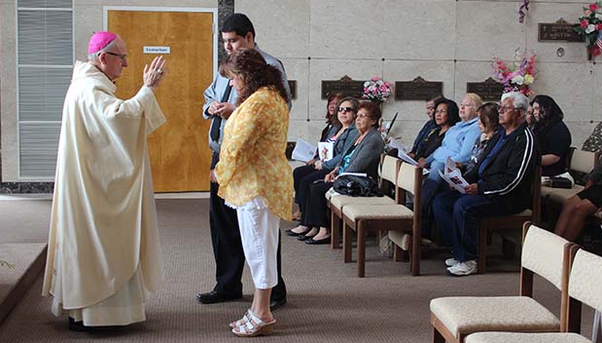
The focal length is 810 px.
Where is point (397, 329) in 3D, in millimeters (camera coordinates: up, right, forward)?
(-873, 532, 4484)

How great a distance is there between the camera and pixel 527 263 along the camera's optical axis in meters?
3.47

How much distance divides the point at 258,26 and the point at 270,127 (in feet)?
18.8

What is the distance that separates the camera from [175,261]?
20.1 feet

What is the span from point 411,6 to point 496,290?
17.0ft

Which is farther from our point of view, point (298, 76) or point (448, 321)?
point (298, 76)

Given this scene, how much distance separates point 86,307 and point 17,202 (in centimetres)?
530

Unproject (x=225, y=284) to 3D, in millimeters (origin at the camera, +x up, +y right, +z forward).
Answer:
(-679, -458, 4907)

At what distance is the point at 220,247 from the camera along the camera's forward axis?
15.8ft

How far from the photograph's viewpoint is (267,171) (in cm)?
412

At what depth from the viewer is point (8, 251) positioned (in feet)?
18.6

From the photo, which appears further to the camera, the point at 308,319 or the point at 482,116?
the point at 482,116

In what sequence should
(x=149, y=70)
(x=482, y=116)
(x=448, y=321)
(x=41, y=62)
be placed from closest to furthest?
(x=448, y=321)
(x=149, y=70)
(x=482, y=116)
(x=41, y=62)

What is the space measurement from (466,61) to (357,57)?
1349 millimetres

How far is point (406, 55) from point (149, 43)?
10.0 ft

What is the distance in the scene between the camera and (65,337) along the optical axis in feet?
13.9

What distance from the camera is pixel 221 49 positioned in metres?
9.52

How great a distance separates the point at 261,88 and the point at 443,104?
12.0 ft

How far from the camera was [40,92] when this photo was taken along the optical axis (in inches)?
371

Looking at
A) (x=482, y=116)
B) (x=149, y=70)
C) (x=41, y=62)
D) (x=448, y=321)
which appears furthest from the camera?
(x=41, y=62)

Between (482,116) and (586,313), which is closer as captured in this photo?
(586,313)

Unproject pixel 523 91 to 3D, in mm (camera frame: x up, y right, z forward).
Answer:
(976, 2709, 9870)

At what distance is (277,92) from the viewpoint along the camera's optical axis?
4.14 meters
